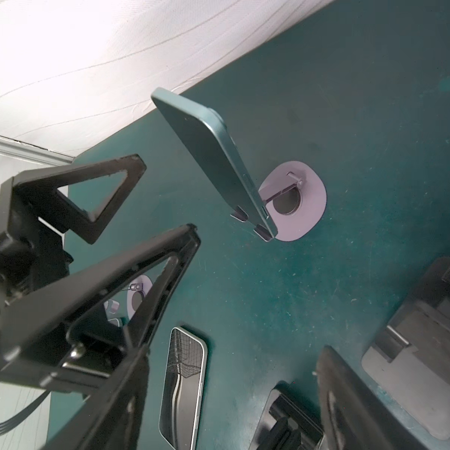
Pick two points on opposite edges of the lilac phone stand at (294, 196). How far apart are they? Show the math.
Real size: about 8.4 cm
Opposite edges: (282, 163), (307, 232)
Size in the image = sqrt((307 - 282)^2 + (232 - 163)^2) = 73 px
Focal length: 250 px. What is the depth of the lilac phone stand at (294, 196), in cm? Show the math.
Depth = focal length * real size / size in the image = 250 * 8.4 / 73 = 28.8 cm
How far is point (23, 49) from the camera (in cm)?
36.7
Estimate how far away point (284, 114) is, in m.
0.314
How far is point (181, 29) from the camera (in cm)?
34.3
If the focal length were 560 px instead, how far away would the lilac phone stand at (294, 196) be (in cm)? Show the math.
Depth = focal length * real size / size in the image = 560 * 8.4 / 73 = 64.4 cm
